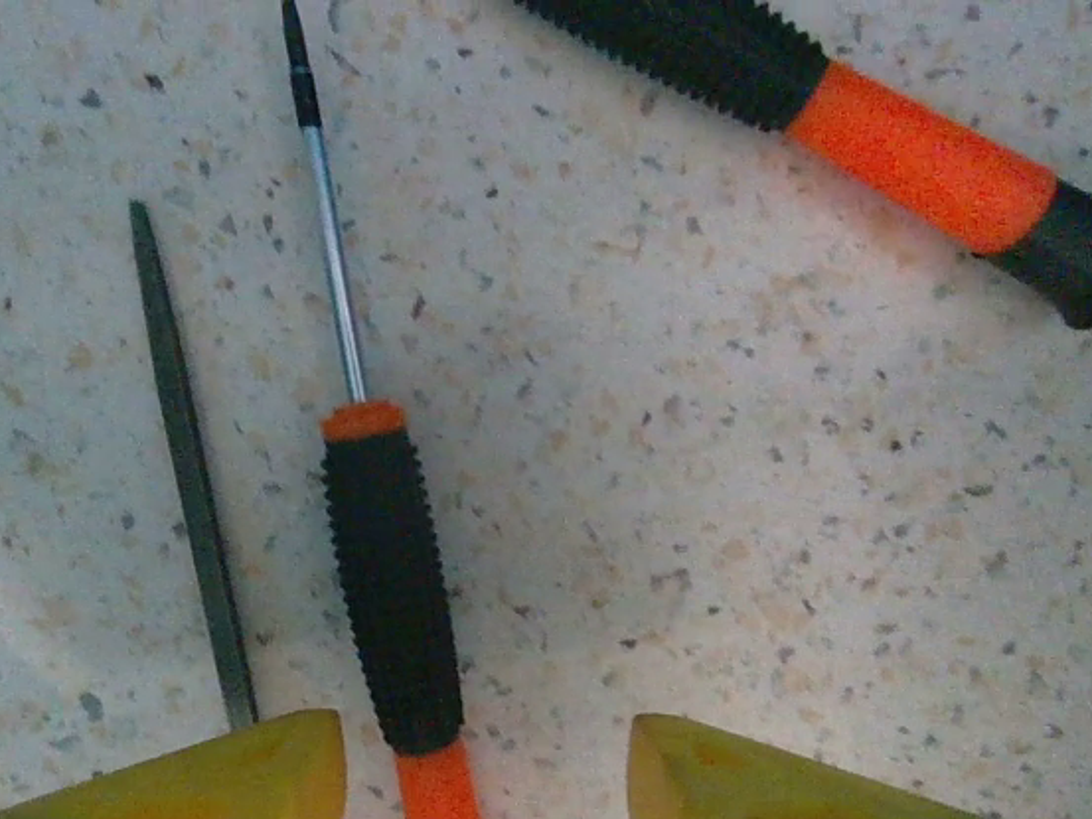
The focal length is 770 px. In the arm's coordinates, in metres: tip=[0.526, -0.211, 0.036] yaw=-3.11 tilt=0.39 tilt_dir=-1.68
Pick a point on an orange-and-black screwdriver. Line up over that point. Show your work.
Orange-and-black screwdriver: at (391, 595)
Spot straight below the gripper: (478, 696)
Error right in the image: about -0.011 m
Error up in the image: about 0.017 m
Image right, in the arm's axes = (cos(yaw), sin(yaw)) = (cos(-3.11), sin(-3.11)) = (-1.000, -0.032)
Image up, in the arm's axes = (-sin(yaw), cos(yaw)) = (0.032, -1.000)
Move = error right * image right + error up * image up = -0.011 * (-1.000, -0.032) + 0.017 * (0.032, -1.000) = (0.012, -0.017) m
New position = tip + move = (0.526, -0.211) + (0.012, -0.017) = (0.538, -0.228) m
Length of the move = sqrt(0.012^2 + (-0.017)^2) = 0.021 m
Lined up already (within 0.02 m)? 0.021 >= 0.02, so no
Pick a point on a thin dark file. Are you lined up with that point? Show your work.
Thin dark file: at (192, 454)
Spot straight below the gripper: (478, 696)
Error right in the image: about -0.039 m
Error up in the image: about 0.035 m
Image right, in the arm's axes = (cos(yaw), sin(yaw)) = (cos(-3.11), sin(-3.11)) = (-1.000, -0.032)
Image up, in the arm's axes = (-sin(yaw), cos(yaw)) = (0.032, -1.000)
Move = error right * image right + error up * image up = -0.039 * (-1.000, -0.032) + 0.035 * (0.032, -1.000) = (0.040, -0.034) m
New position = tip + move = (0.526, -0.211) + (0.040, -0.034) = (0.566, -0.245) m
Length of the move = sqrt(0.040^2 + (-0.034)^2) = 0.052 m
Lined up (within 0.02 m)? 0.052 >= 0.02, so no
